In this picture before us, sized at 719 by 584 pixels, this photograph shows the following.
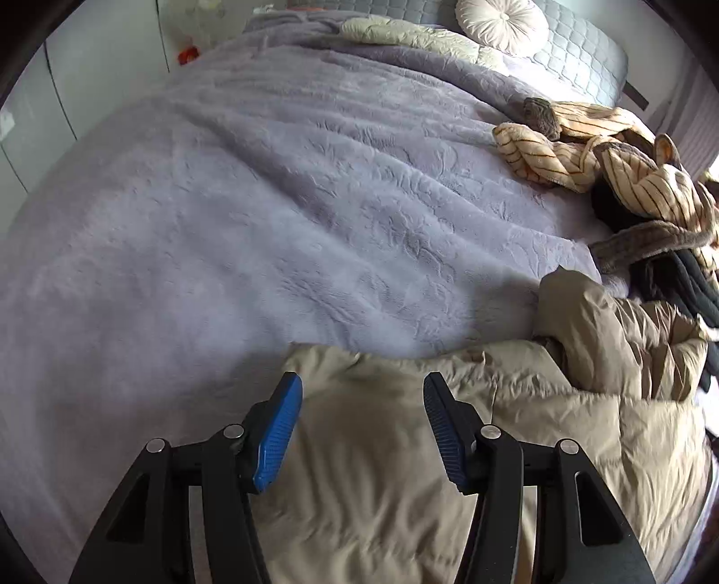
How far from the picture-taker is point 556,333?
0.15m

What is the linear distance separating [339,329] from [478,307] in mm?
107

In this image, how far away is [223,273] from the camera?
197 millimetres

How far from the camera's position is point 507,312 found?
0.20 meters

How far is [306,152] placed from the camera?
0.858 ft

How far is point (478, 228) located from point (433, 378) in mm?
187

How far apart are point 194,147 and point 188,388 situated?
318 millimetres

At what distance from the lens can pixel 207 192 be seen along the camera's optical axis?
237 mm

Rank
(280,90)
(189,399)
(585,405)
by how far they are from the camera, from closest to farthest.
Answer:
(585,405), (189,399), (280,90)

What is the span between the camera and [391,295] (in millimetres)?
201

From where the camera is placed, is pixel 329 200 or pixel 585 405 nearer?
pixel 585 405

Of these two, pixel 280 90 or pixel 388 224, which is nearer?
pixel 388 224

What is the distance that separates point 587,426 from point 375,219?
22.5cm

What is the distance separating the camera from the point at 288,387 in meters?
0.10

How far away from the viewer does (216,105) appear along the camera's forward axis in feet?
1.14

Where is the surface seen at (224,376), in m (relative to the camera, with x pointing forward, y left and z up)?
(0.164, 0.091, -0.046)

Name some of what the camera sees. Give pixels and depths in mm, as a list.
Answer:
- beige puffer jacket (562, 431): 114 mm
- lavender bedspread (270, 202): 234 mm

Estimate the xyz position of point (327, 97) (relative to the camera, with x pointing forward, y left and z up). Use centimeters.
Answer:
(36.2, 5.7, 34.2)
